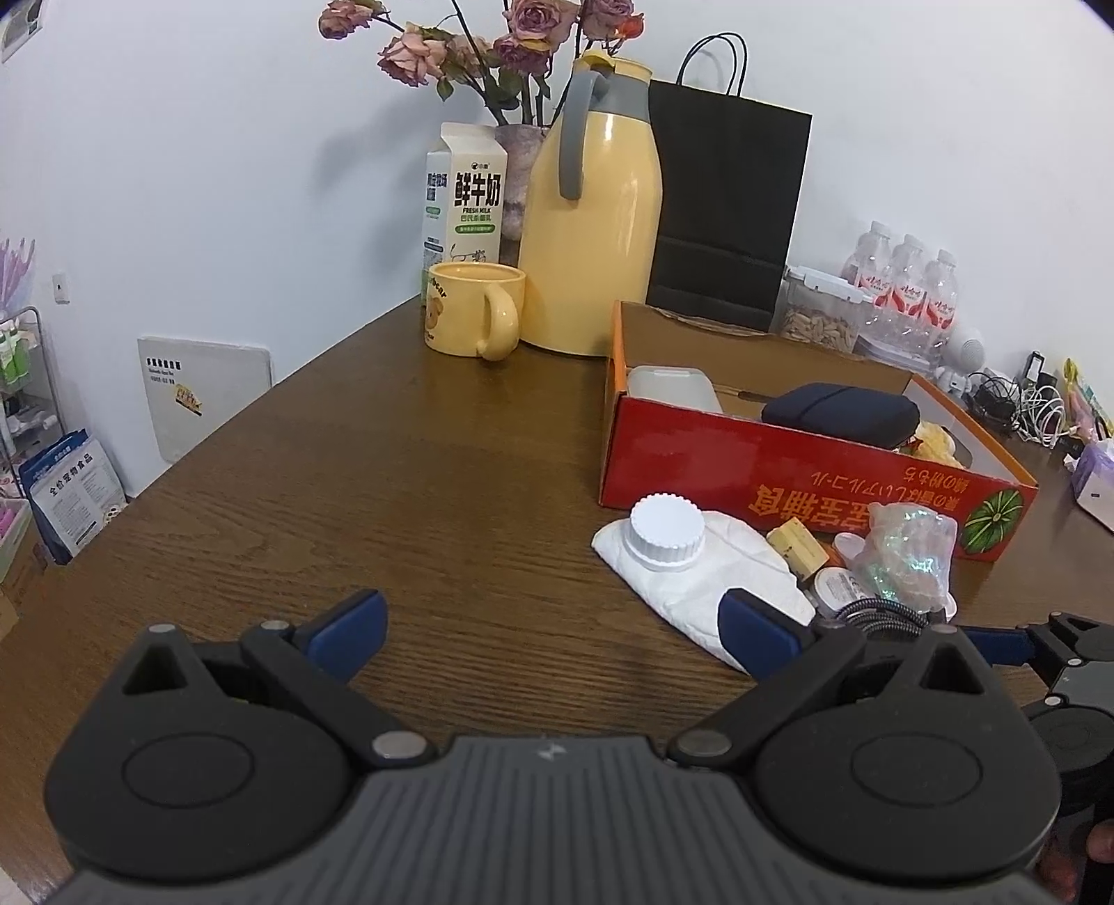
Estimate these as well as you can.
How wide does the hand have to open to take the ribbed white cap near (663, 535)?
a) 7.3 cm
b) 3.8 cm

b

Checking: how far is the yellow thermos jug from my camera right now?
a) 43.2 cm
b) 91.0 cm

a

